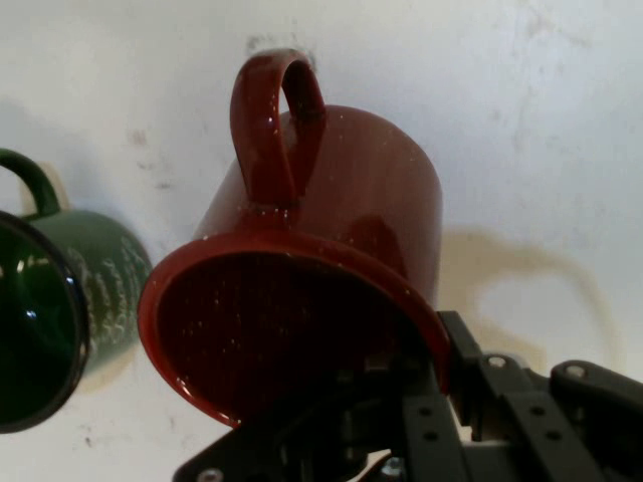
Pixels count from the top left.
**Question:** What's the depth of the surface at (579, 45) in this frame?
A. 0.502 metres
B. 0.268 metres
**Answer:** B

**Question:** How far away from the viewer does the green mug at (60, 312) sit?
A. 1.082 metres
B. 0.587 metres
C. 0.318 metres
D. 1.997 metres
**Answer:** C

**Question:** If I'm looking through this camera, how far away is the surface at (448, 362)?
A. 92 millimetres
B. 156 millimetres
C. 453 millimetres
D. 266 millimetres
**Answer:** B

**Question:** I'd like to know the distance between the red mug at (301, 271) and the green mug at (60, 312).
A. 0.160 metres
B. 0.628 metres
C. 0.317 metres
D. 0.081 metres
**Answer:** A

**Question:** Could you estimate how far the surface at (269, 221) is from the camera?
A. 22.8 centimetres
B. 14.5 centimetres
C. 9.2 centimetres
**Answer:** B

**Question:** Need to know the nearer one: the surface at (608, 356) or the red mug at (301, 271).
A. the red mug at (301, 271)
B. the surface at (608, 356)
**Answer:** A

